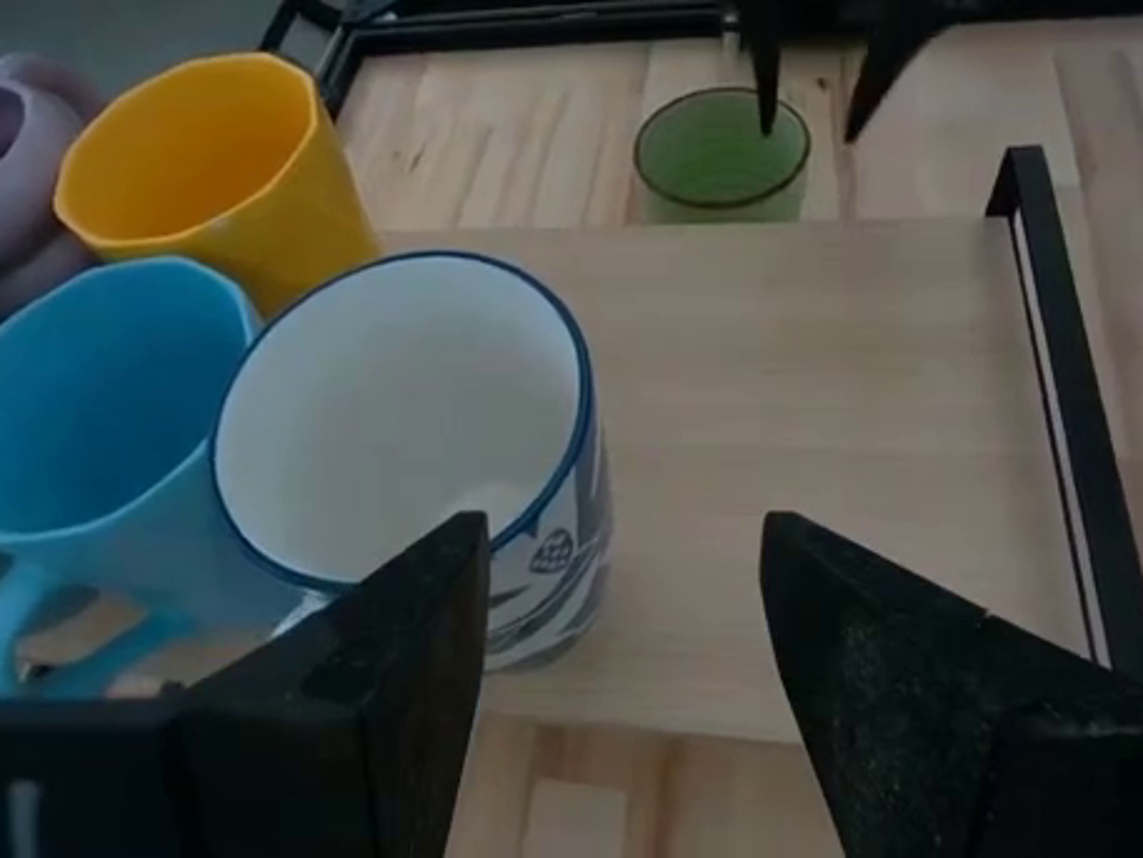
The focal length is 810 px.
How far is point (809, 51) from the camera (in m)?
0.585
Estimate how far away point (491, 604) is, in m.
0.164
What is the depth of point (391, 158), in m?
0.599
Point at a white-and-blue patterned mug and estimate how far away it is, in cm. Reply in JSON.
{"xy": [413, 406], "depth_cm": 19.6}
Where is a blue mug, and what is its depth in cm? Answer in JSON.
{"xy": [86, 398], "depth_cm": 23.3}
